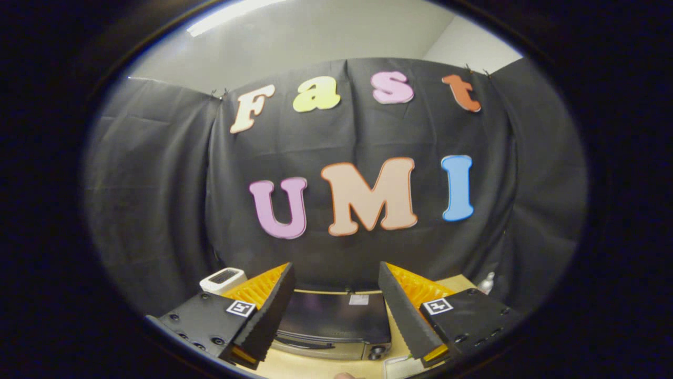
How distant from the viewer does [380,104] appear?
637mm

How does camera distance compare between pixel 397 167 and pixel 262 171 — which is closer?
pixel 397 167

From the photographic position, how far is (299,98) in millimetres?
692

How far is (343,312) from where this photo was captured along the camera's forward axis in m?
0.33

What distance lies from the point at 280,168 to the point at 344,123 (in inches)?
13.78

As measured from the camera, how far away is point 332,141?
0.67 meters

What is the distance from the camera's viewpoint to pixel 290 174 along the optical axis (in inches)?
27.81

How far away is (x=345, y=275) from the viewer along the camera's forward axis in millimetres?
700

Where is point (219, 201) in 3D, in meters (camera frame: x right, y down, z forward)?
(-0.644, 0.028, 0.755)

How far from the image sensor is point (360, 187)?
655 millimetres

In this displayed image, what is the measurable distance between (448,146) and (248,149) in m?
0.93

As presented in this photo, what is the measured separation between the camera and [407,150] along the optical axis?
630 mm

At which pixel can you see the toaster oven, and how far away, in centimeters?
[334, 323], 29.1 centimeters

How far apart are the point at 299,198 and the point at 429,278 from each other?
73.0cm

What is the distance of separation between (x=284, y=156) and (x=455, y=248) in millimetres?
902

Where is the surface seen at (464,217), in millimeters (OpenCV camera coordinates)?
(540, 102, 606)

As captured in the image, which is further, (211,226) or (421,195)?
(211,226)
